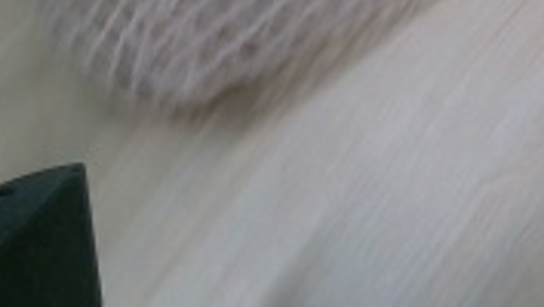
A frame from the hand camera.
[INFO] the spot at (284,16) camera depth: 149 mm.
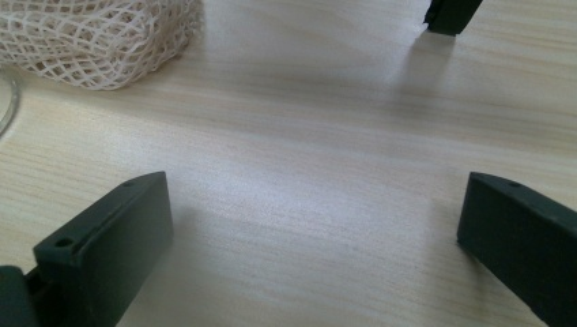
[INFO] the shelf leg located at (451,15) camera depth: 129 mm.
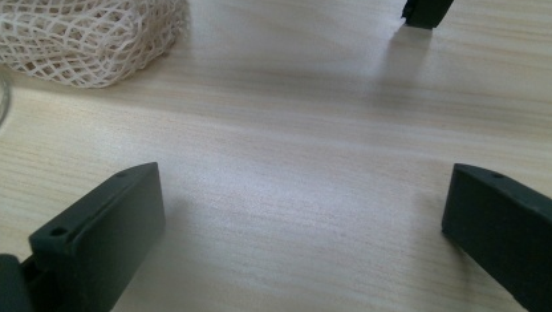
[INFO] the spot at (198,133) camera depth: 113 mm.
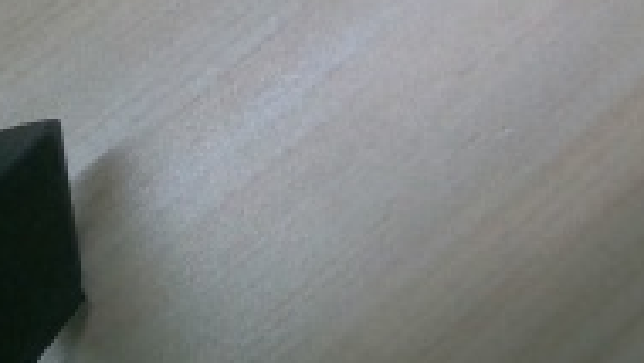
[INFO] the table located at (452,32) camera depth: 105 mm.
